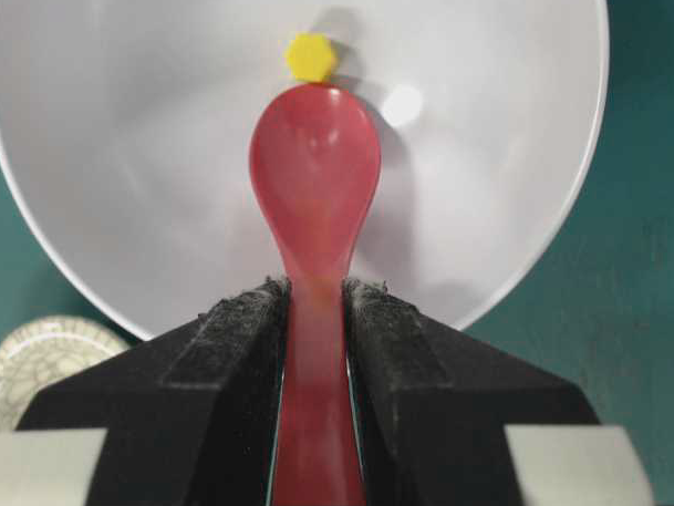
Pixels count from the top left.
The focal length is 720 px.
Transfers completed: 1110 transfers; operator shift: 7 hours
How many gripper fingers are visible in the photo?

Two.

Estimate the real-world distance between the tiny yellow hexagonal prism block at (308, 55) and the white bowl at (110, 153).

6 centimeters.

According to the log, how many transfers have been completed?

A total of 1110 transfers have been completed.

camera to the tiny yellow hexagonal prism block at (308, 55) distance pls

20 centimeters.

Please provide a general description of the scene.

A dark two-fingered gripper holds a glossy red-pink utensil over a white, rounded container. A small yellow piece lies just beyond the utensil's tip. The surface beneath is dark green, and a pale round item with a cracked pattern is partly visible at the lower left.

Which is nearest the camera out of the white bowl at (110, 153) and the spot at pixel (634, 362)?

The white bowl at (110, 153).

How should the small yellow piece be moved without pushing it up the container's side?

Scoop beneath it slowly and gently.

